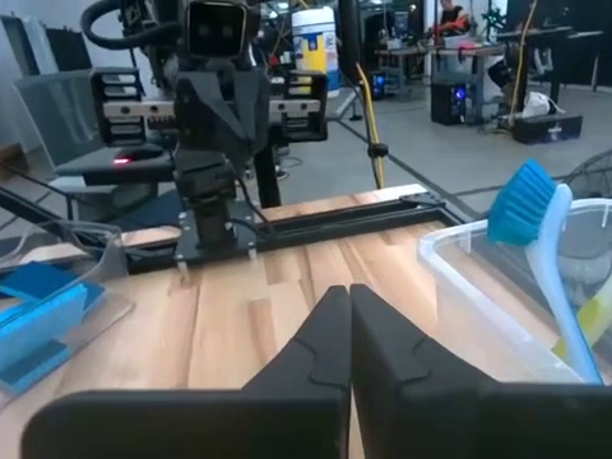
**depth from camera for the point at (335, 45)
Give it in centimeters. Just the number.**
103

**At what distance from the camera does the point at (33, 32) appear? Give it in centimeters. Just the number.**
479

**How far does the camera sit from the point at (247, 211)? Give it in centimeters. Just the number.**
70

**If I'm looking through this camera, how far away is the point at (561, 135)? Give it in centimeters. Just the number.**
378

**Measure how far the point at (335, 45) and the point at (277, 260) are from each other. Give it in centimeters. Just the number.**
66

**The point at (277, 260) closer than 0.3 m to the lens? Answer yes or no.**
no

